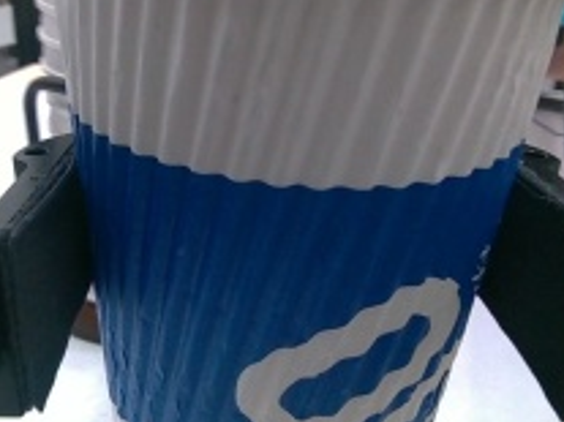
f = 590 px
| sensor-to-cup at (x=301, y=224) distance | 61 millimetres |
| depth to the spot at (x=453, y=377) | 296 millimetres |
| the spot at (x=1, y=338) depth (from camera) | 69 millimetres |
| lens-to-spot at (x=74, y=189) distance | 81 millimetres |
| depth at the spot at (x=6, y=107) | 550 millimetres |
